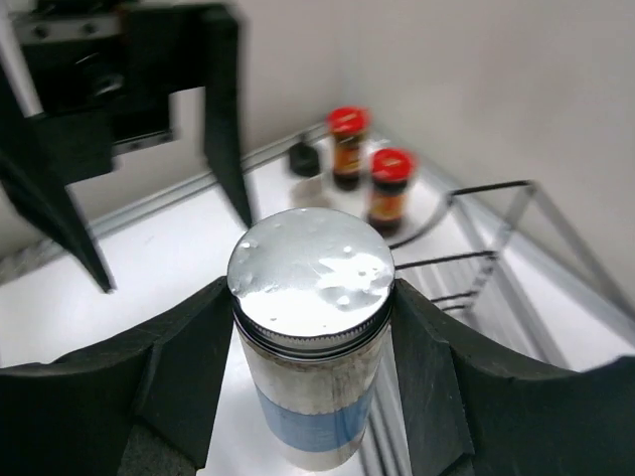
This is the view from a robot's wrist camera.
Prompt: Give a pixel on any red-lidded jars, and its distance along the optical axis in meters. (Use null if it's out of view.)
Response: (x=389, y=194), 0.560 meters

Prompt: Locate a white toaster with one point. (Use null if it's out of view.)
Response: null

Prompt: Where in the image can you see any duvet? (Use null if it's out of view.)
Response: null

